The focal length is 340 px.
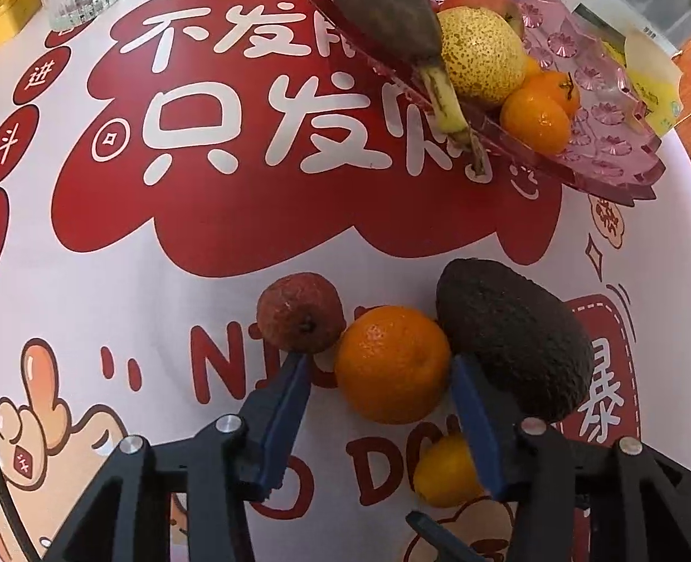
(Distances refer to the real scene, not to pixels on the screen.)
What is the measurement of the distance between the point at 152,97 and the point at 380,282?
0.169m

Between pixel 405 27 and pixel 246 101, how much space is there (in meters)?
0.116

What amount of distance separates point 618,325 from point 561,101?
0.528ft

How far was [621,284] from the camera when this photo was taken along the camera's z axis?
0.196m

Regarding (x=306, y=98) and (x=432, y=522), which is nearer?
(x=432, y=522)

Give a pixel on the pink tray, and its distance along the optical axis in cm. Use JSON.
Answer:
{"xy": [617, 140], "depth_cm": 17.2}

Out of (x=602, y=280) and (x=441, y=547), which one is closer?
(x=441, y=547)

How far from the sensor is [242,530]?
5.0 centimetres

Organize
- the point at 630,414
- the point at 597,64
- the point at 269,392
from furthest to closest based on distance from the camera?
the point at 597,64
the point at 630,414
the point at 269,392

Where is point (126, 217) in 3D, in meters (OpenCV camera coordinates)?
(-0.105, -0.029, 0.137)

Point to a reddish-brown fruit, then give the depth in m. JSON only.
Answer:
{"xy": [300, 313], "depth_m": 0.118}

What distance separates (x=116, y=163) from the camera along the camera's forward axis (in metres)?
0.142

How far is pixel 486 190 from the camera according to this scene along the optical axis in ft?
0.606

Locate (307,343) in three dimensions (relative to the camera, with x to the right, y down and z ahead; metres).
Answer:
(-0.014, 0.022, 0.120)

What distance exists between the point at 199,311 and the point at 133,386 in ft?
0.148

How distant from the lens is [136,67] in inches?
6.27

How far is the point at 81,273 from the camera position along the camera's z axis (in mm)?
126

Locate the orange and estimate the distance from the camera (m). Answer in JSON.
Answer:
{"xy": [392, 363], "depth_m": 0.109}

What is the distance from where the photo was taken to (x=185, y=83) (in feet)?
0.534

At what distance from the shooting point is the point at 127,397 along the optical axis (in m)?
0.118

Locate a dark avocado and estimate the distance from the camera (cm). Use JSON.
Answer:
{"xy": [517, 335], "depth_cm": 10.9}
